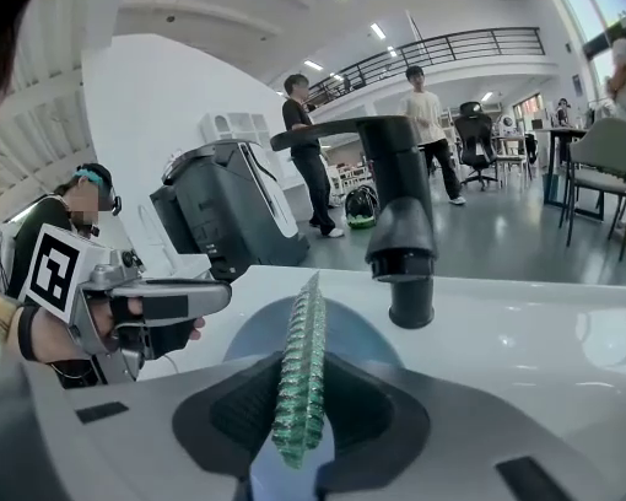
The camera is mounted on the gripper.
**Quick one: depth of the spot at pixel (307, 253)? Round it.**
The camera is 168 cm from the spot at pixel (307, 253).

**Estimate the distance between the camera and the spot at pixel (248, 123). Round it.**
232 cm.

**In this picture, how far from the camera is the spot at pixel (474, 271)? Round it.**
Maybe 83 cm.

**What's the range from the camera to the spot at pixel (242, 305)? Round it.**
It's roughly 30 cm from the lens.

**Need the farther of the spot at pixel (232, 238) and the spot at pixel (371, 96) from the camera.**
The spot at pixel (371, 96), by depth.

**i need the depth for the spot at pixel (181, 301)
Round it.**
It's roughly 14 cm from the lens.

